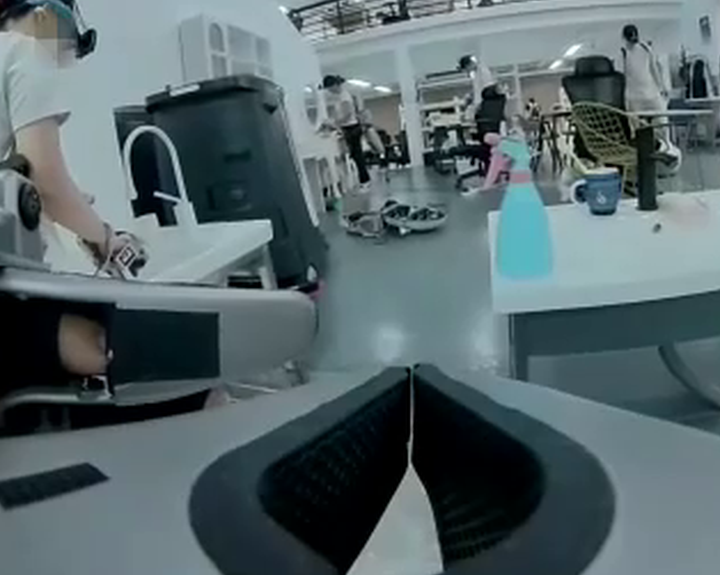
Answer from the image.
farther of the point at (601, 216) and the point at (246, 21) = the point at (246, 21)
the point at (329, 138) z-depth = 399 centimeters
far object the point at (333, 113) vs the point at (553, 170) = the point at (333, 113)
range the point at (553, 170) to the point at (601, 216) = 350 centimeters
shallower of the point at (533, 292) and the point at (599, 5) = the point at (533, 292)
